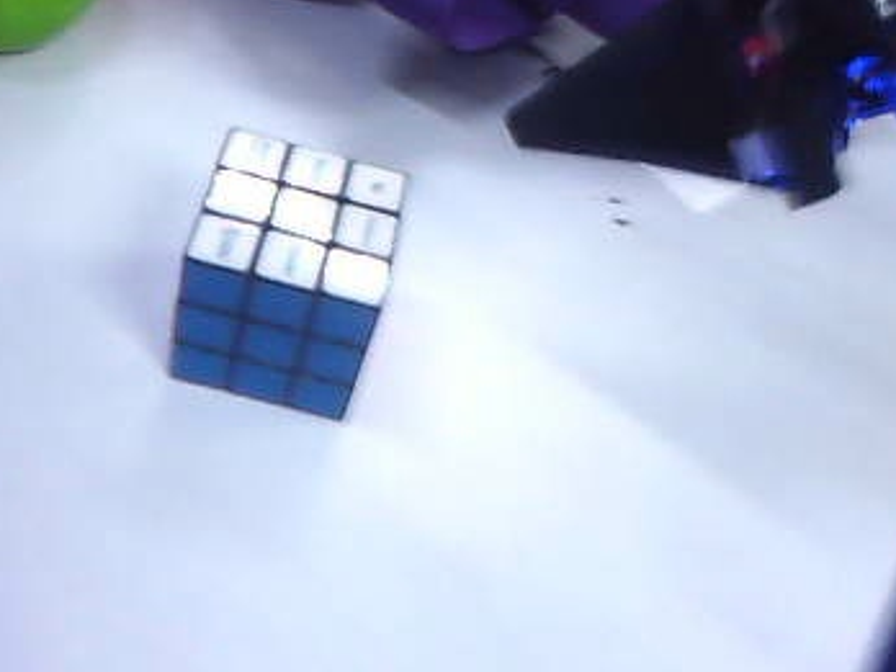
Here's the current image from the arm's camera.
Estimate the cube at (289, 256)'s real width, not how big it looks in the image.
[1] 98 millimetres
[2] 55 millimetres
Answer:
2
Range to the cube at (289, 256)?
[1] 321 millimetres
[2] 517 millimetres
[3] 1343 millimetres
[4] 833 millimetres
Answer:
1
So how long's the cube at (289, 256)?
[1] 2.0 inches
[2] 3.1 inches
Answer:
2
